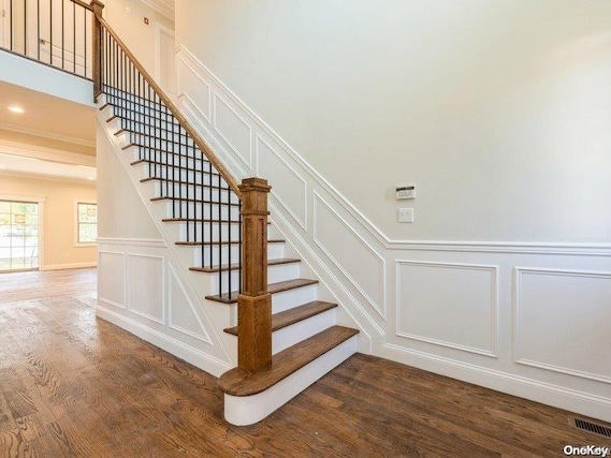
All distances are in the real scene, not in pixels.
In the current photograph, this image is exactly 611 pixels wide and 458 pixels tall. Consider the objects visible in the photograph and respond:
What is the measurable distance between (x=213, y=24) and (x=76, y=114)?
6.85 ft

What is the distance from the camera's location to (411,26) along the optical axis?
93.4 inches

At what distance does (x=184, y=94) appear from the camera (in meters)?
4.39

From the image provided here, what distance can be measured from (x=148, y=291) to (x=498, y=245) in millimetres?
2932

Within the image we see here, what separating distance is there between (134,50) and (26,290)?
4.72m

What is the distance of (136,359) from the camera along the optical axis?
249 cm

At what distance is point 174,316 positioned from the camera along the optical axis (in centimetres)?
258

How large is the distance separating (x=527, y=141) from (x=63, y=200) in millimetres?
10892

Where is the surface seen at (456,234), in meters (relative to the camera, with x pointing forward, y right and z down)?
(2.22, 1.08, 0.04)

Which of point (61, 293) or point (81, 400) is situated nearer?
point (81, 400)

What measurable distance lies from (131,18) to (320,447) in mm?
7126

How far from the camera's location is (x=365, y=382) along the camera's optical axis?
2.14 m

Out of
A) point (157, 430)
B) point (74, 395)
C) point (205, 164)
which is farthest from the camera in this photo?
point (205, 164)

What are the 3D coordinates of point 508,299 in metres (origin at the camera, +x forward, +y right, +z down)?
(2.05, 1.34, 0.47)

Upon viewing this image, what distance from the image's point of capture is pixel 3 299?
461 centimetres

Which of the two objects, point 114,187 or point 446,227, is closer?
point 446,227

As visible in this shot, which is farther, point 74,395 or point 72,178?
point 72,178

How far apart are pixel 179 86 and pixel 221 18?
1144mm

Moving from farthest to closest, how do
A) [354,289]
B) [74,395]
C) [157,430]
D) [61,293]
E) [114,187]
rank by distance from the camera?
[61,293] → [114,187] → [354,289] → [74,395] → [157,430]

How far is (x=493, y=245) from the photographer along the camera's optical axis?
208 centimetres

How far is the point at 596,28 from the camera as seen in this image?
177cm

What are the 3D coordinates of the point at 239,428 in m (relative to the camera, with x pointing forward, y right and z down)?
(1.64, -0.35, 1.07)

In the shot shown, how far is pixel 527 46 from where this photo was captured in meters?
1.94
